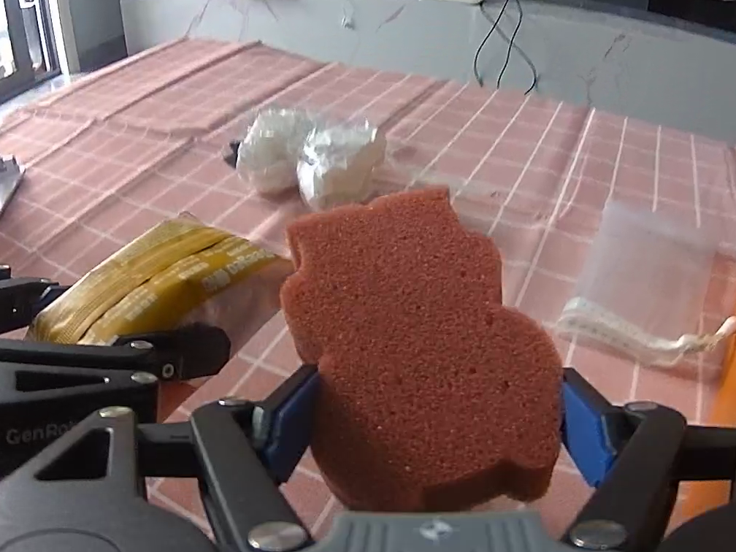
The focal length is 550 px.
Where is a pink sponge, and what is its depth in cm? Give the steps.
Position in the image: (426, 341)
Edge pixels: (320, 376), (544, 330)
Size in the image = √((544 - 320)² + (376 - 330)²) = 229 px
True size ≈ 5.7 cm
Depth = focal length × true size / size in the image = 550 × 5.7 / 229 = 13.7 cm
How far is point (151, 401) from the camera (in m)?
0.126
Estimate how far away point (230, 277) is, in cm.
19.6
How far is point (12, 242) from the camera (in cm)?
36.1
